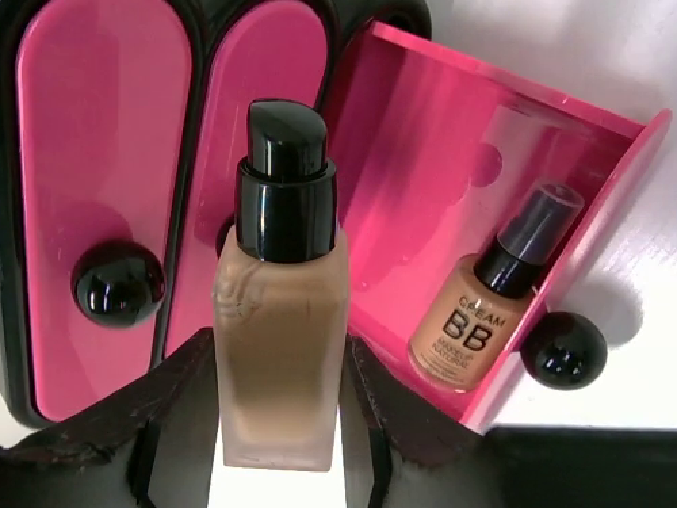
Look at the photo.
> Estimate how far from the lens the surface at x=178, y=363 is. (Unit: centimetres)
11.1cm
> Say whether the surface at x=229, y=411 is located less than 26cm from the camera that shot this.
yes
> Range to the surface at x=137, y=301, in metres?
0.171m
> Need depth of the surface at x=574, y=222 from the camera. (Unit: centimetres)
20.3cm
